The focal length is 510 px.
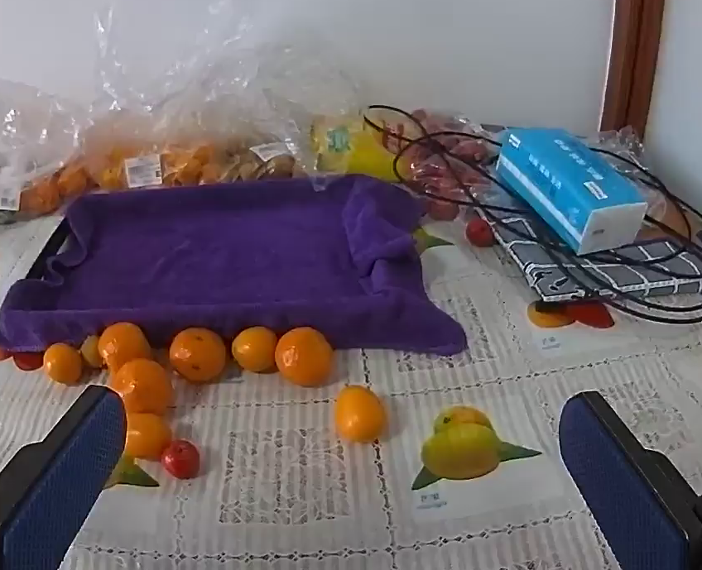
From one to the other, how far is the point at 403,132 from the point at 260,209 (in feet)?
0.686

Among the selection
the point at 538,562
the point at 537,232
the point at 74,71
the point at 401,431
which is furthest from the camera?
the point at 74,71

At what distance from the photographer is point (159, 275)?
459 mm

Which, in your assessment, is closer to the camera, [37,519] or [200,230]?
[37,519]

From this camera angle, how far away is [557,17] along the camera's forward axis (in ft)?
1.949

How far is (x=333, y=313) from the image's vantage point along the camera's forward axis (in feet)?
1.241

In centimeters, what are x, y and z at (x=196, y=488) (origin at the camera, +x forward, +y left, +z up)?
(29.3, 9.6, -12.9)

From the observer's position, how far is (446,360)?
0.380 meters

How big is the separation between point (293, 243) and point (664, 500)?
0.448 metres

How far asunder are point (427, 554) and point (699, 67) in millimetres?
610

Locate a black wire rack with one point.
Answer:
(665,280)

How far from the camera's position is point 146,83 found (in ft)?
1.336

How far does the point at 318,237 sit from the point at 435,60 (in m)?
0.319

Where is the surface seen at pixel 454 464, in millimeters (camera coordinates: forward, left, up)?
(307, -65, -115)

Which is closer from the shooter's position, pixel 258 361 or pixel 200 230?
pixel 258 361

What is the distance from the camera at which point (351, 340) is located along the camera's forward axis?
389 mm

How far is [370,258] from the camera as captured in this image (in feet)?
1.399

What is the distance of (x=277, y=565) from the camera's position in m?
0.255
